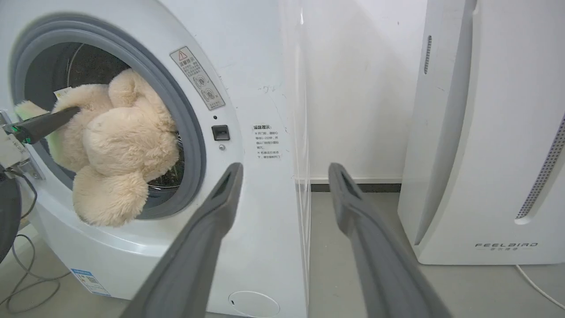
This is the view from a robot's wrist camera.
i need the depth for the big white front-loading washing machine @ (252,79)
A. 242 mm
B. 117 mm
A.

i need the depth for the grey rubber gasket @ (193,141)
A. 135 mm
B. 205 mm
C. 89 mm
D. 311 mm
D.

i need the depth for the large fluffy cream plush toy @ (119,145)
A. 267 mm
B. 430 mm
A.

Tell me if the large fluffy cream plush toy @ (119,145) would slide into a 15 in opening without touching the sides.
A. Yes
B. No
A.

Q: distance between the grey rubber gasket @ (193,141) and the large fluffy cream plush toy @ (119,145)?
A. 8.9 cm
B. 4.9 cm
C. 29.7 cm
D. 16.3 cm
A.

